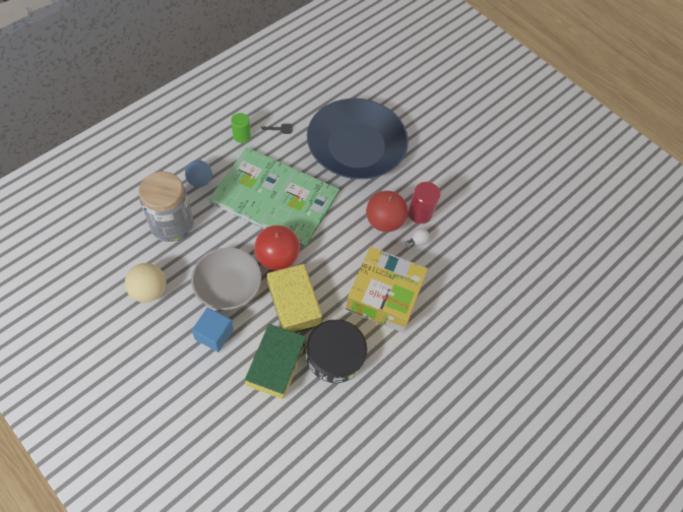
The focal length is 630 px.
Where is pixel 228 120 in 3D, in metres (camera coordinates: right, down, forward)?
(-0.195, -0.234, 1.084)

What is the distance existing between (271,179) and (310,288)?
0.713 ft

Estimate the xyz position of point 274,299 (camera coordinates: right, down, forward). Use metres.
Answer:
(-0.095, 0.061, 0.895)

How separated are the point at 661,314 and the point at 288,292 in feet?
1.874

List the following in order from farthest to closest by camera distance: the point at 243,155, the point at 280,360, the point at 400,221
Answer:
the point at 243,155 → the point at 400,221 → the point at 280,360

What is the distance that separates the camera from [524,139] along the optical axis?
1112 mm

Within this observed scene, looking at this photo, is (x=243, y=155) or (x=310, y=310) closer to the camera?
(x=310, y=310)

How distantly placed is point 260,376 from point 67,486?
0.276m

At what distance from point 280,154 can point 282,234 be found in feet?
0.652

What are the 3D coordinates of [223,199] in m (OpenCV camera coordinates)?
(-0.188, -0.089, 0.997)

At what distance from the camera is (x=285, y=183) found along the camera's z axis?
102.0 centimetres

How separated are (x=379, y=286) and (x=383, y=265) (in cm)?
3.5

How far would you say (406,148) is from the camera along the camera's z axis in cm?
105.3

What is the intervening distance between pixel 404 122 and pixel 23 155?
707 mm

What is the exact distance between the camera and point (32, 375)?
855mm

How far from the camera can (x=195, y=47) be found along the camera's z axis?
1289mm

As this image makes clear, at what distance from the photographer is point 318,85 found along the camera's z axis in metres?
1.136

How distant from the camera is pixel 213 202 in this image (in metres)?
0.999

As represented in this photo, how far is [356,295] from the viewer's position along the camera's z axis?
0.894 metres

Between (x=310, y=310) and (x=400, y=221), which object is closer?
(x=310, y=310)

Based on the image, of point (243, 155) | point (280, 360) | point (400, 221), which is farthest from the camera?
point (243, 155)

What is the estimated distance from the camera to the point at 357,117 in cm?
109.8
